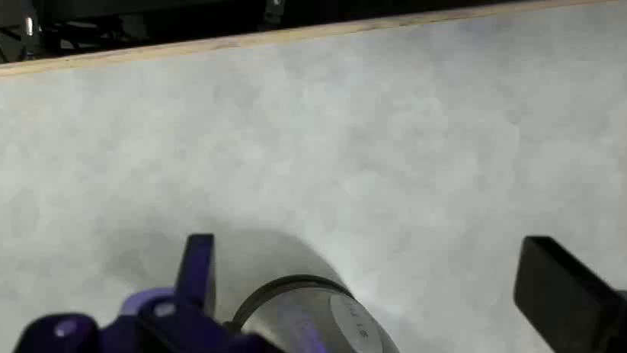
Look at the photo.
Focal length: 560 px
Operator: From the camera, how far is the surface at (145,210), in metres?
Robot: It's 0.567 m away.
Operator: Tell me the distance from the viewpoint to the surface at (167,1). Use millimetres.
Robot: Its depth is about 583 mm.
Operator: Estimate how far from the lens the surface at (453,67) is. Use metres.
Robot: Estimated at 0.633 m.
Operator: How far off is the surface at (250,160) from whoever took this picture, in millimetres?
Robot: About 588 mm.
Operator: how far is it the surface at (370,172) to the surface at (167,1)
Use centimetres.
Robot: ~28.3 cm
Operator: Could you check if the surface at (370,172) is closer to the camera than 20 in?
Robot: no
